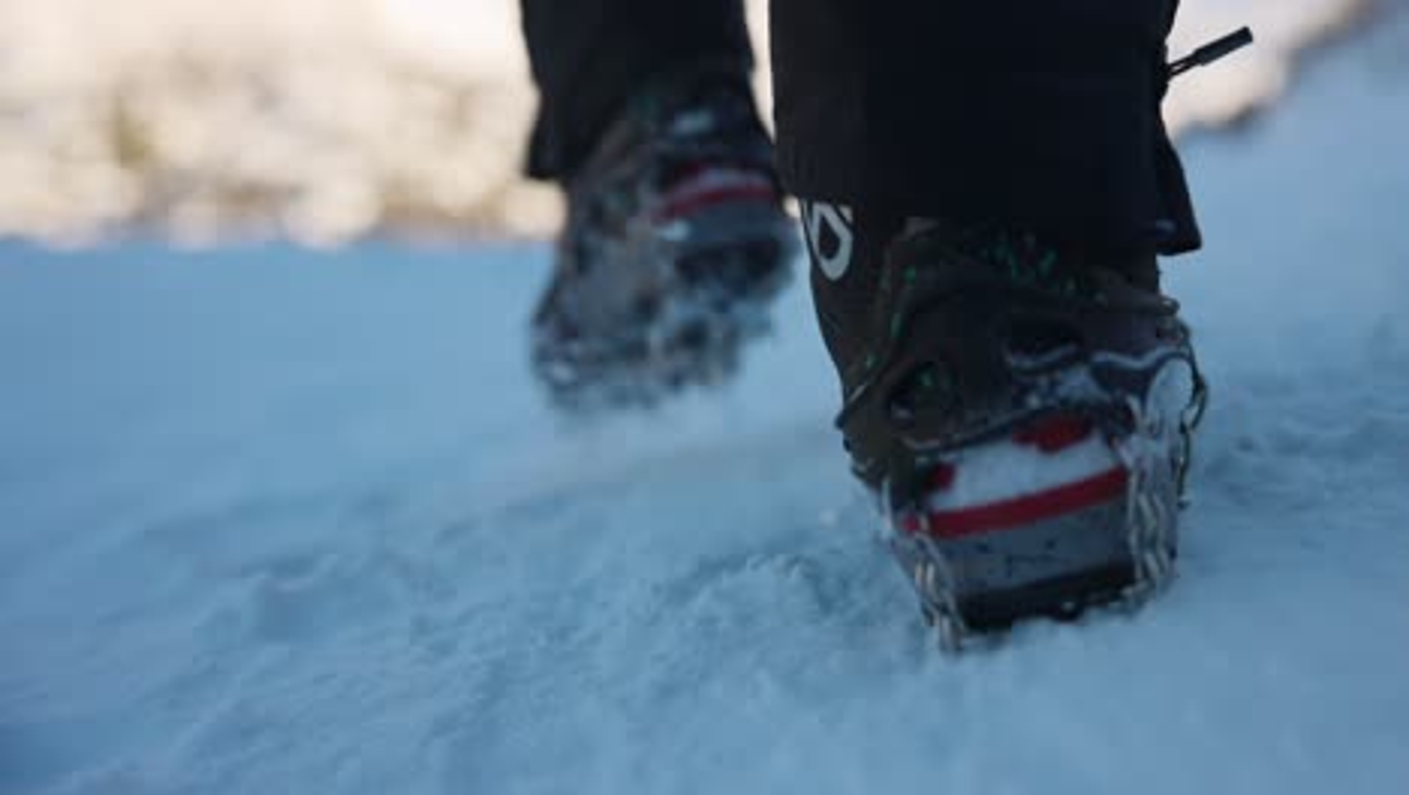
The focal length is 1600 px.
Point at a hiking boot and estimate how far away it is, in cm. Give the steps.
Position in the image: (1010, 414)
Opposite edges: (841, 209), (1127, 600)
Apparent size = sqrt((1127 - 841)^2 + (600 - 209)^2) = 484 px
Physical size: about 17.0 cm
Distance = focal length * physical size / apparent size = 1600 * 17.0 / 484 = 56.2 cm
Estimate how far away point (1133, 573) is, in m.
0.552
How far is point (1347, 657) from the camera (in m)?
0.499
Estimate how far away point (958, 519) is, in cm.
56.0
